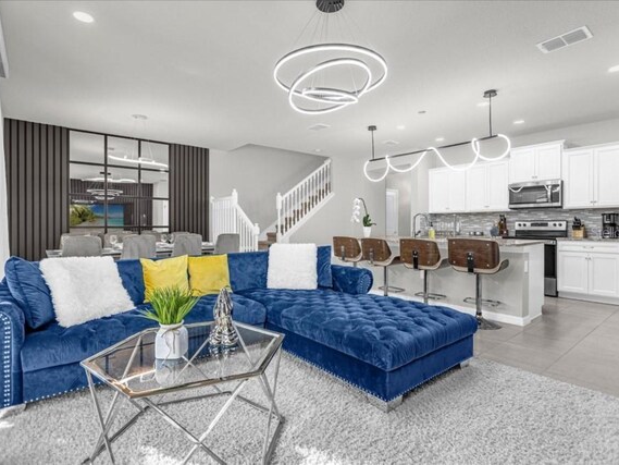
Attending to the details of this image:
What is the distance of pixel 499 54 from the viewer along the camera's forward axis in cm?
368

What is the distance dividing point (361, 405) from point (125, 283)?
2.16 metres

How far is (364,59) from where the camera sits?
3.83 meters

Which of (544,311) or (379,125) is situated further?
(379,125)

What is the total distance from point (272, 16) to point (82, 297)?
105 inches

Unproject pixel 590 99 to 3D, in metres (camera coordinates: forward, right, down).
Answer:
(4.91, 3.77, -1.79)

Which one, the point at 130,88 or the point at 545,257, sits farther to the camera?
the point at 545,257

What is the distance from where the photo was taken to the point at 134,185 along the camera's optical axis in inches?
290

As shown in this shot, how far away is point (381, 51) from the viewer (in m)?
3.61

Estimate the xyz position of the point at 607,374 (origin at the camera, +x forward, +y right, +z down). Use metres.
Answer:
(2.77, 2.26, 1.07)

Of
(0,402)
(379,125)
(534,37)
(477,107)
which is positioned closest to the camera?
(0,402)

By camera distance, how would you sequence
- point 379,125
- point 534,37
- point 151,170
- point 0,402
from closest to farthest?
1. point 0,402
2. point 534,37
3. point 379,125
4. point 151,170

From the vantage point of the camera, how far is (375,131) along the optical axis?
6.56m

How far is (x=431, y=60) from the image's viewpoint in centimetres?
381

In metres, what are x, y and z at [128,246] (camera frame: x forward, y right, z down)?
(4.60, -2.30, 0.18)

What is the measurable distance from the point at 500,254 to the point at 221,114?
4.35 meters

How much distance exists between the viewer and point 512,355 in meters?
3.17

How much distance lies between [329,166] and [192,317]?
6.83m

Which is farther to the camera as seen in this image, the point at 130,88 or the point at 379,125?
the point at 379,125

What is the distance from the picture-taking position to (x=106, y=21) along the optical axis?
10.1 feet

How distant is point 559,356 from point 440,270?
186 centimetres

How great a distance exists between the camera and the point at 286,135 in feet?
22.5

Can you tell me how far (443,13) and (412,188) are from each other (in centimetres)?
526
